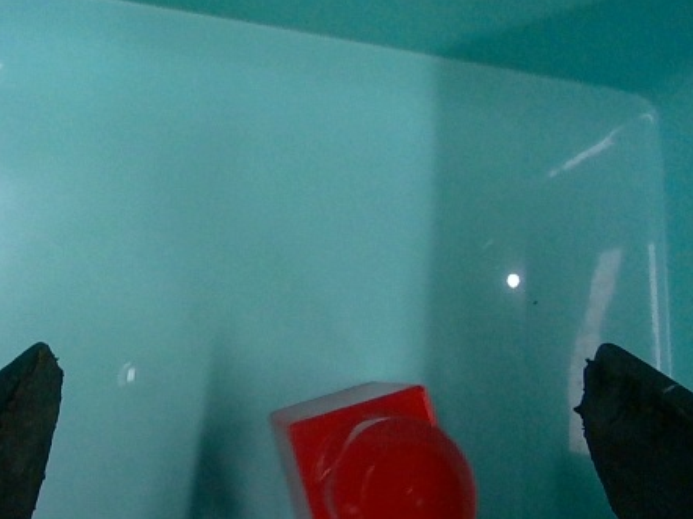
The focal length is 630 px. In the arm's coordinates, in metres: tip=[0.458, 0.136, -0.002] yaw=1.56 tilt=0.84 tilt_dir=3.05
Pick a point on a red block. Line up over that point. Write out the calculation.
Red block: at (377, 477)
Spot straight below the gripper: (268, 374)
Offset right in the image ≈ 0.013 m
Offset up in the image ≈ -0.020 m
Image right, in the arm's axes = (cos(yaw), sin(yaw)) = (cos(1.56), sin(1.56)) = (0.011, 1.000)
Image up, in the arm's axes = (-sin(yaw), cos(yaw)) = (-1.000, 0.011)
Move = offset right · image right + offset up · image up = 0.013 · (0.011, 1.000) + (-0.020) · (-1.000, 0.011) = (0.020, 0.013) m
Goal = tip + move = (0.458, 0.136) + (0.020, 0.013) = (0.478, 0.149) m
Distance to move = √(0.020² + 0.013²) = 0.024 m
Lined up before moving (within 0.02 m)? 0.024 ≥ 0.02, so no
